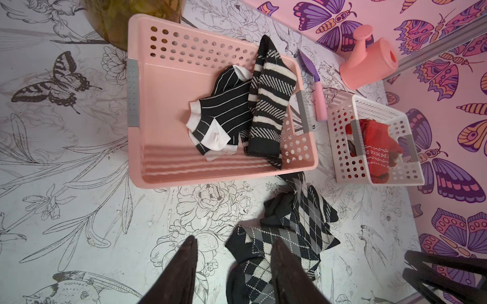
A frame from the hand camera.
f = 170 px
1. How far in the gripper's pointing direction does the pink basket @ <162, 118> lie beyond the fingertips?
21.1 centimeters
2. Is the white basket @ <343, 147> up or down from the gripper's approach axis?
down
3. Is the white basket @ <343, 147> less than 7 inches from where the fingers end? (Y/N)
N
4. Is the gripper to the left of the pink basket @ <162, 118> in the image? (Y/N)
N
